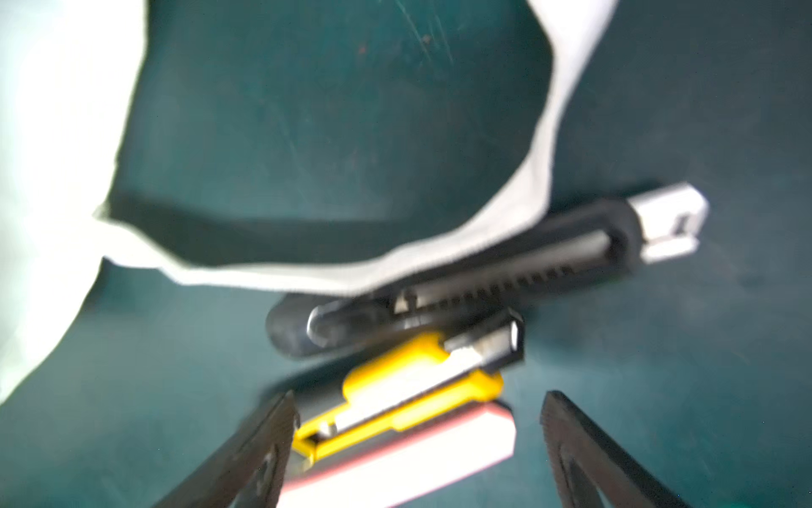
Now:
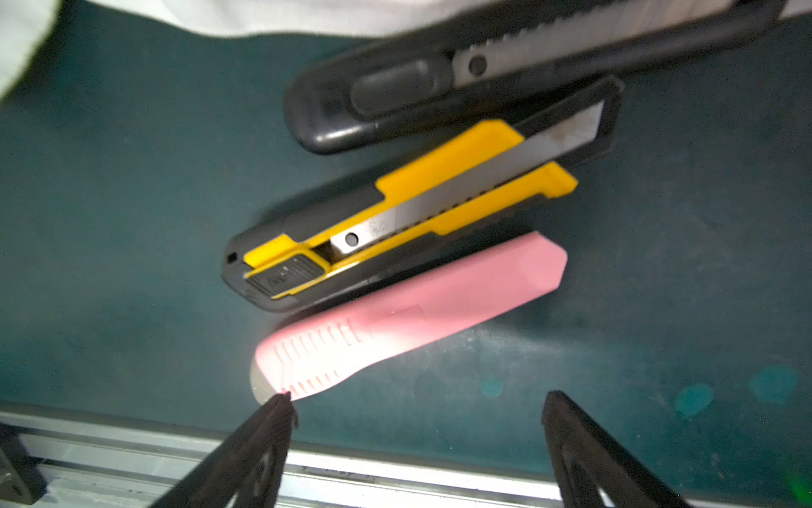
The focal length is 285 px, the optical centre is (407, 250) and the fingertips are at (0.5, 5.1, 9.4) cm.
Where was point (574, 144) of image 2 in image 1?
[494, 356]
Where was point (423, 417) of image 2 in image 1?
out of view
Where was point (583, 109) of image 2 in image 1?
[495, 330]
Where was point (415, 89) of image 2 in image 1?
[361, 322]
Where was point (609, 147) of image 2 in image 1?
[523, 355]
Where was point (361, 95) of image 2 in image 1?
[320, 326]
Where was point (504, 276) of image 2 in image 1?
[462, 448]
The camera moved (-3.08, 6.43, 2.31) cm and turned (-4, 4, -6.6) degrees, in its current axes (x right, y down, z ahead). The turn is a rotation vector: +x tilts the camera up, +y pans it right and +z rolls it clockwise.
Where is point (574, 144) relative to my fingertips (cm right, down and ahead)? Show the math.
Same point in image 1: (494, 356)
Lens distortion: small, but non-square pixels can throw off triangulation
Depth by eye ~ 8.9 cm
Right of the camera ~ 5.2 cm
Down from the camera ~ -3.1 cm
From the fingertips = (right, down, depth) - fingertips = (5.2, -3.1, 8.9) - (0.5, 5.1, 9.4) = (4.7, -8.2, -0.5) cm
Between the fingers? no
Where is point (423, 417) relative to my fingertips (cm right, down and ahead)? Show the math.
Same point in image 1: out of view, so can't triangulate
Depth by eye ~ 15.0 cm
Right of the camera ~ 0.8 cm
Down from the camera ~ 8.2 cm
From the fingertips = (right, down, depth) - fingertips = (0.8, 8.2, 15.0) - (0.5, 5.1, 9.4) = (0.3, 3.1, 5.6) cm
Between the fingers? no
